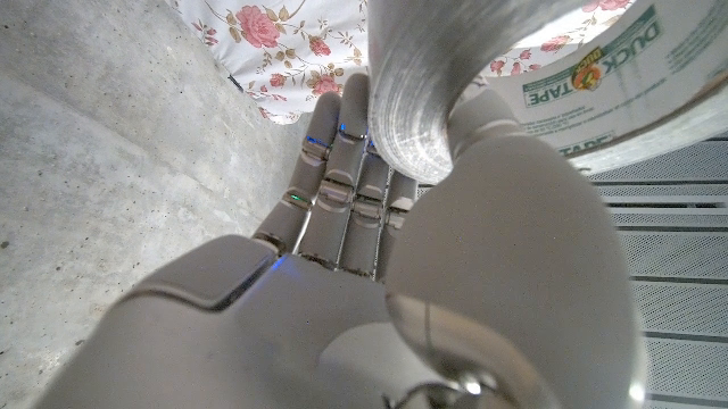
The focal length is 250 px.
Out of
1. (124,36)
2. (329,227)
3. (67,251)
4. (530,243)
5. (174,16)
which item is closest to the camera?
(530,243)

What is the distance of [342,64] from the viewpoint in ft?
1.788

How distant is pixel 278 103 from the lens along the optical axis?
0.693 m

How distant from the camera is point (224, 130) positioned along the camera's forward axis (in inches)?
31.39

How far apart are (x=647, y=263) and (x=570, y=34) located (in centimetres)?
117.4

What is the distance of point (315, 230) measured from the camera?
4.51 inches

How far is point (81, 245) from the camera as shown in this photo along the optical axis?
0.450 m

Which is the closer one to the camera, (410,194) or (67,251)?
(410,194)

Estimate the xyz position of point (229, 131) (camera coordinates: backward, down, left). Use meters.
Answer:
(-0.816, -0.246, 0.451)

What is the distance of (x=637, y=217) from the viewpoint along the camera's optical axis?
114.1 centimetres

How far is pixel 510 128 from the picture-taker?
0.079m

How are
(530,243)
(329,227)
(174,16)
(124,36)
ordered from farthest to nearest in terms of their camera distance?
(174,16), (124,36), (329,227), (530,243)

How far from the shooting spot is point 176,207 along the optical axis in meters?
0.634

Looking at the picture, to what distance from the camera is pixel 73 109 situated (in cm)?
43.9

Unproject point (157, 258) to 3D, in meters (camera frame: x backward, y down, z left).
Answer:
(-0.586, 0.096, 0.490)

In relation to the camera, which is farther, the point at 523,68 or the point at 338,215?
the point at 523,68

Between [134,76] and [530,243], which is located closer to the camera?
[530,243]

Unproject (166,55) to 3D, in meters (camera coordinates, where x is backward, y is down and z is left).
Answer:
(-0.606, -0.352, 0.485)

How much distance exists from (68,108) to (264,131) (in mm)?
597

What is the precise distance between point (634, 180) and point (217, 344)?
5.777 ft

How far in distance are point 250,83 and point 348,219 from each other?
0.660 meters

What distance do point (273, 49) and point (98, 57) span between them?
315 mm

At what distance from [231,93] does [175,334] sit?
0.960m
